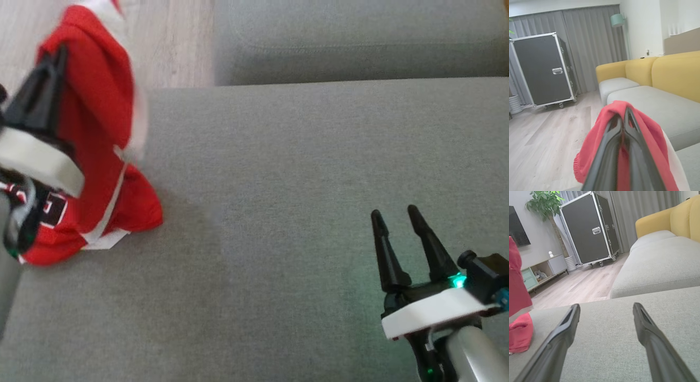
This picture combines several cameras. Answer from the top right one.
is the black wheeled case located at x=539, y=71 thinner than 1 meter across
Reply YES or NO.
YES.
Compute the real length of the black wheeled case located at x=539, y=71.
1.15 meters.
